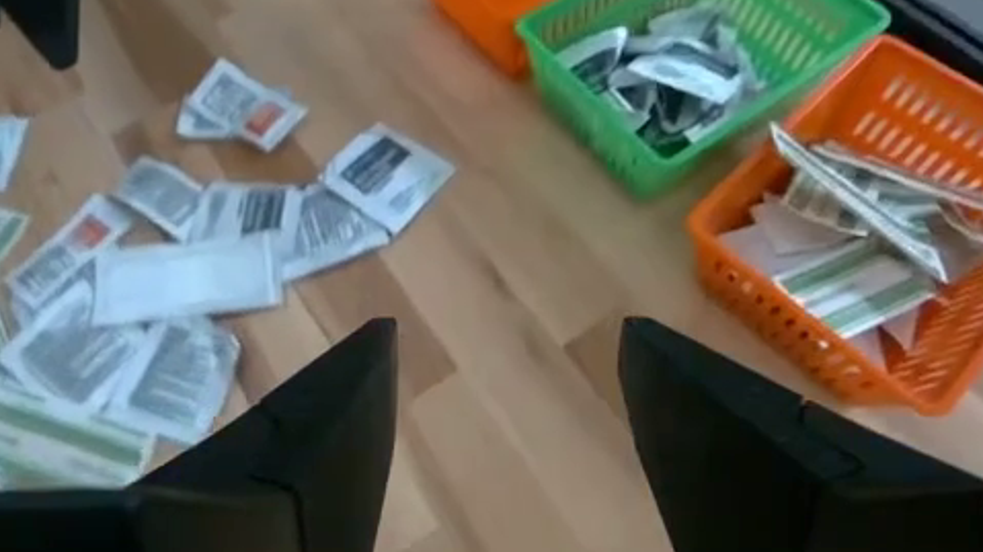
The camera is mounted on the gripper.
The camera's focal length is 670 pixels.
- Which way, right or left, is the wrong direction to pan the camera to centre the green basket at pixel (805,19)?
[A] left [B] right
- A
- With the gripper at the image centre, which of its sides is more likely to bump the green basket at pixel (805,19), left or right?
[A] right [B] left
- A
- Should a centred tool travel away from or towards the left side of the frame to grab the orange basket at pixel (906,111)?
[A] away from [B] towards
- A
